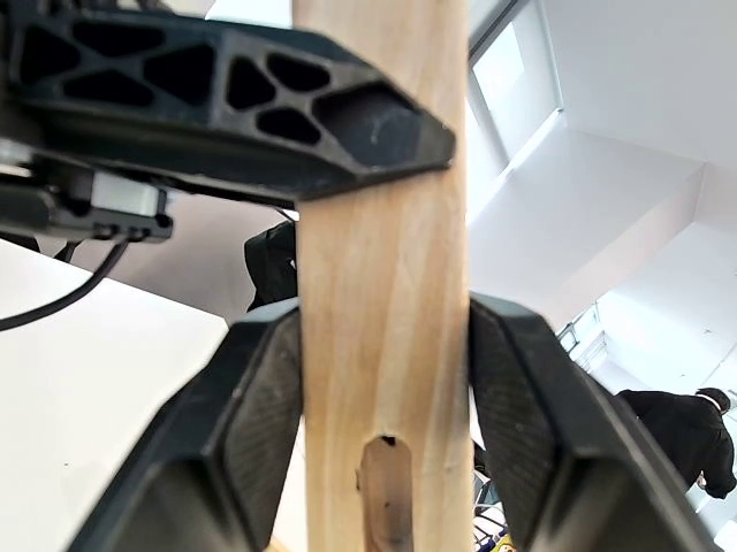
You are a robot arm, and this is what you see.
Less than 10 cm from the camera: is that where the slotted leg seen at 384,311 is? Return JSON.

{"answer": true}

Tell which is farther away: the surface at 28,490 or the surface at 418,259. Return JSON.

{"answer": "surface at 28,490"}

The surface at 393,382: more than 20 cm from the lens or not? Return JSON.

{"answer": false}

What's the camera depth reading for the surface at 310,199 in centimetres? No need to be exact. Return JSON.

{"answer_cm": 8}

